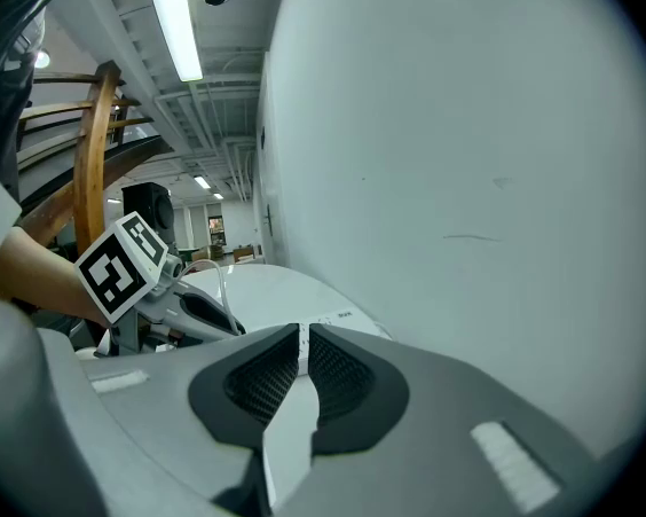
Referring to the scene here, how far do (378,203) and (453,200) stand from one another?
118 millimetres

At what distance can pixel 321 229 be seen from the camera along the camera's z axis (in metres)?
0.483

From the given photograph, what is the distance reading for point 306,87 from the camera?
0.360m

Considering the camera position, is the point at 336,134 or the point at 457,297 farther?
the point at 336,134

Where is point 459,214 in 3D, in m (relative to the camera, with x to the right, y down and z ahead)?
(0.138, -0.040, 0.148)

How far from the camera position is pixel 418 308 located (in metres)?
0.220

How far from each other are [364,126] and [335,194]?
162 millimetres

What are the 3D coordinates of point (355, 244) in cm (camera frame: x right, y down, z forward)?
(6.4, -2.7, 33.8)

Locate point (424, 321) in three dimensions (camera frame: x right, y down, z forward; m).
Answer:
(0.135, 0.085, 0.212)

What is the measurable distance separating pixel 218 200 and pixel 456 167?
4579mm

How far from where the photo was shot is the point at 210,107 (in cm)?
123.9

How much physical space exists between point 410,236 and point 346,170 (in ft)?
0.608

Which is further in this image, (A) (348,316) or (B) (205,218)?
(B) (205,218)

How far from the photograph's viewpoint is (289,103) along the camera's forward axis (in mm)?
512

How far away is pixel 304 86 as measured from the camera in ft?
1.215

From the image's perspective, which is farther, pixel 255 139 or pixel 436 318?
pixel 255 139

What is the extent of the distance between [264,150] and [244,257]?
9.847 ft

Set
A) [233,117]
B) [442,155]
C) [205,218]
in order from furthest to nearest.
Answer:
[205,218] → [233,117] → [442,155]

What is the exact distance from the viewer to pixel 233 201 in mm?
3572

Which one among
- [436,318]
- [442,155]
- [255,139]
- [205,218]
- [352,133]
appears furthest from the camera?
[205,218]

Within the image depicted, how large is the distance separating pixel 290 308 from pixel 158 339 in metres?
0.273

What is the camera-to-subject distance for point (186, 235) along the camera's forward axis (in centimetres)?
350.9

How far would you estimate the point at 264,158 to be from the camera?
1.365m
